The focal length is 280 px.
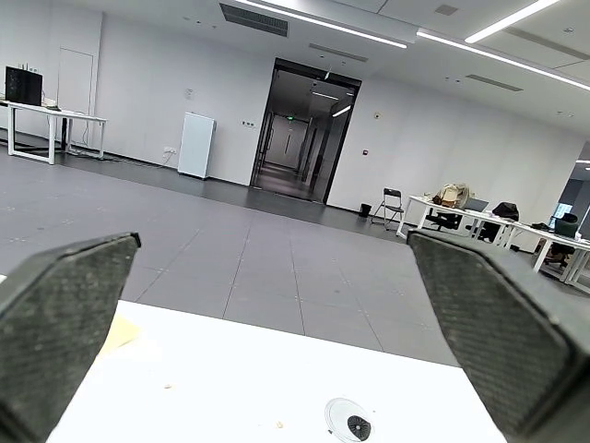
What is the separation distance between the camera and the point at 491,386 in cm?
6.1

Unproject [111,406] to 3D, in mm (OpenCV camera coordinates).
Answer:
(-175, 176, 276)

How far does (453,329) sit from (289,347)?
1.220 ft

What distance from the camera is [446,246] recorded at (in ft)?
0.246

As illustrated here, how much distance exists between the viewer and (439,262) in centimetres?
7.9

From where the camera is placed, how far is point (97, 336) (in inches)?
2.89

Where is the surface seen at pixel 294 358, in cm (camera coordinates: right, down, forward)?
(0.9, 18.2, 39.4)

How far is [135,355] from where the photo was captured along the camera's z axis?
0.339 meters

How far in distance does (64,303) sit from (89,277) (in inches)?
0.42

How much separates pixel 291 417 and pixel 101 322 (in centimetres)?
30.2

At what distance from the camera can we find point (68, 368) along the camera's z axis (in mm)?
62

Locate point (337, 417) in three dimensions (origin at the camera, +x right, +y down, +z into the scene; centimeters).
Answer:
(5.7, 21.6, 32.1)

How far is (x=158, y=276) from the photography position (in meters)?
1.923

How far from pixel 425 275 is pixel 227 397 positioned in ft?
1.015

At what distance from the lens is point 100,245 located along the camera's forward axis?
7.6 centimetres

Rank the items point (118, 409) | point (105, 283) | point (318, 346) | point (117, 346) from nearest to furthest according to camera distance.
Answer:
1. point (105, 283)
2. point (118, 409)
3. point (117, 346)
4. point (318, 346)

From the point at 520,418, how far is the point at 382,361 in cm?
42.6

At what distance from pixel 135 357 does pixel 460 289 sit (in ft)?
1.234

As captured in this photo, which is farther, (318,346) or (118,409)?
(318,346)

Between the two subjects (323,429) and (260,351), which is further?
(260,351)

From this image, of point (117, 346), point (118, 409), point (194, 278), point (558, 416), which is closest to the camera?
point (558, 416)

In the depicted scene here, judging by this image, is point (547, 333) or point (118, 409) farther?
point (118, 409)

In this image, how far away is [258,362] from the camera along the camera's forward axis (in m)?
0.373
